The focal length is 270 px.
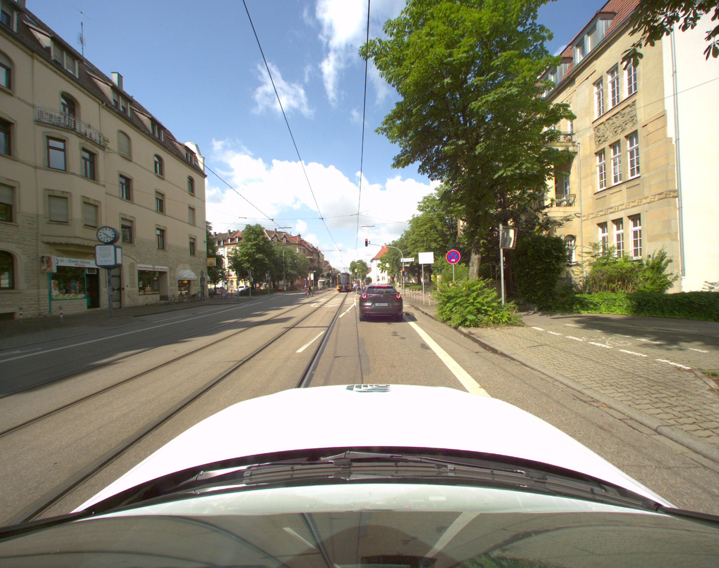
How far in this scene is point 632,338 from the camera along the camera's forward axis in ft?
20.4

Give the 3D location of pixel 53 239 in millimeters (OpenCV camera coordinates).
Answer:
(-18288, -2504, 15816)

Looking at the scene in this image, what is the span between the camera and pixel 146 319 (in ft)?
52.7

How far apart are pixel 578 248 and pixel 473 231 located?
10710 millimetres

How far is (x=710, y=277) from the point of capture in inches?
470

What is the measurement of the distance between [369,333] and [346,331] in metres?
0.79

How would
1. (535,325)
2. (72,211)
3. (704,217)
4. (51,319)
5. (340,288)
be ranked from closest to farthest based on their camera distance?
(535,325), (704,217), (51,319), (72,211), (340,288)

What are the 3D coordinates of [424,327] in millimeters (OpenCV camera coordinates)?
(2079, 1560, 9331)

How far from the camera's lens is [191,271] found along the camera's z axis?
30141mm

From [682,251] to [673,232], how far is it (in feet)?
2.88

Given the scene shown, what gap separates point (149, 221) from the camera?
24.0 meters

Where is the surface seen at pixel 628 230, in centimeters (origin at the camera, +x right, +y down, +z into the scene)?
(1342, -261, 1367)

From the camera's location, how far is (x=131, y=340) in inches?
334

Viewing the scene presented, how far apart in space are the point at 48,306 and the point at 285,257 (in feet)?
179

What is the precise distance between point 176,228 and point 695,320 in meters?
36.3

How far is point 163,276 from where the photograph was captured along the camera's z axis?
26.0m

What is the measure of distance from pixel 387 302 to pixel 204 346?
6.27 meters

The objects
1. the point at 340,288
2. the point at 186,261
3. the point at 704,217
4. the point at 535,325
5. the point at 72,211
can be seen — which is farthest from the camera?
the point at 340,288

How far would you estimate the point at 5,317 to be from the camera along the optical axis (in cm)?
1389

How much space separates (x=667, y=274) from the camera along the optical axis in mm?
11989

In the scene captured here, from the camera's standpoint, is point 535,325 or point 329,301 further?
point 329,301

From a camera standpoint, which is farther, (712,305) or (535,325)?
(712,305)

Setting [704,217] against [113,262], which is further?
[113,262]
